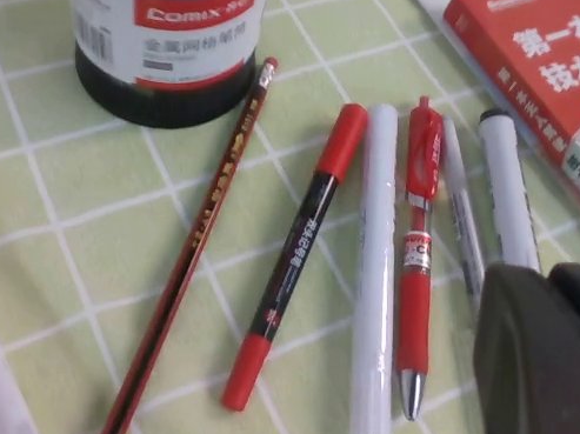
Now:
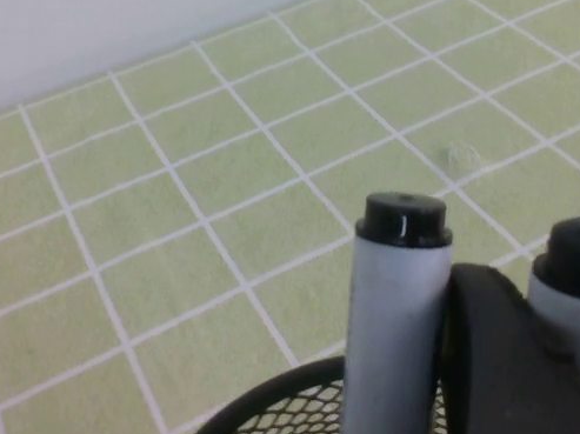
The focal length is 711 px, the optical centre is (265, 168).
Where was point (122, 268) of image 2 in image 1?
out of view
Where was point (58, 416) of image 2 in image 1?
out of view
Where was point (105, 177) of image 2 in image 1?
out of view
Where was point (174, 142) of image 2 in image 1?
out of view
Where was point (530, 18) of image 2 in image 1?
out of view
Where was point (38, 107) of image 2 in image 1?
out of view
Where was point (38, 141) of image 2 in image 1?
out of view
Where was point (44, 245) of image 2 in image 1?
out of view
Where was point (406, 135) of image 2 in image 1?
out of view
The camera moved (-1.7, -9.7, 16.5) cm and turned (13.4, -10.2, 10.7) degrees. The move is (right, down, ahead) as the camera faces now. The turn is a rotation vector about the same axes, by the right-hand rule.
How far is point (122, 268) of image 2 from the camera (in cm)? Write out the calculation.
Same point in image 1: out of view, so can't triangulate
Depth ≈ 28.7 cm
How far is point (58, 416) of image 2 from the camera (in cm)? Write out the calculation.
Same point in image 1: out of view, so can't triangulate
Depth ≈ 24.5 cm
